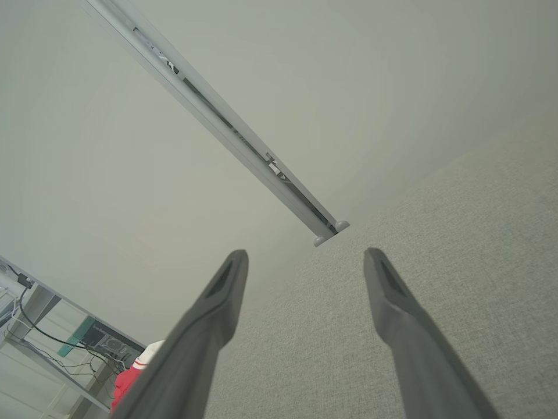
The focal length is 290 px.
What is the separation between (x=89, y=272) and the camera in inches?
39.19

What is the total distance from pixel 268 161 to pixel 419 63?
14.77 inches

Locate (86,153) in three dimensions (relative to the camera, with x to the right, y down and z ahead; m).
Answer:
(-0.487, -0.142, 0.756)

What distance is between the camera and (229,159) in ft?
2.289

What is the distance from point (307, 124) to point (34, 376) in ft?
7.546

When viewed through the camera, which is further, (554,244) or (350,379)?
(350,379)

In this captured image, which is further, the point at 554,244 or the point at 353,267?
the point at 353,267

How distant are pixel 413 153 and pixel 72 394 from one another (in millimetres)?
2382

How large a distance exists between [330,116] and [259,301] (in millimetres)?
400

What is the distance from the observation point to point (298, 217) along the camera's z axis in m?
0.748

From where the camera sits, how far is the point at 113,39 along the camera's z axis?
0.605m

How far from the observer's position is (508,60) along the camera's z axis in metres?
0.481

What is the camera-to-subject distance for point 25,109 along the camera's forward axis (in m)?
0.720

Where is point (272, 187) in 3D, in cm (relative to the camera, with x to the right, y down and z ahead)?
(-1.5, -5.5, 71.6)

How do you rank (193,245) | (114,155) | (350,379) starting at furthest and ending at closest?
(193,245) > (114,155) > (350,379)

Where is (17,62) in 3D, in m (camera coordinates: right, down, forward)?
(-0.591, -0.333, 0.664)

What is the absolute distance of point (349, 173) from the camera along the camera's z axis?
66.4 cm

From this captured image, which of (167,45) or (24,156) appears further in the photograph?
(24,156)

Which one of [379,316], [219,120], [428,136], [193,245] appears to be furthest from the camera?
[193,245]

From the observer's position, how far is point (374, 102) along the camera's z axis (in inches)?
22.51

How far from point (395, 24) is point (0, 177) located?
42.74 inches

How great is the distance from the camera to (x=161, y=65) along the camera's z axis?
62.1 cm

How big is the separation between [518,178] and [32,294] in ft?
4.808
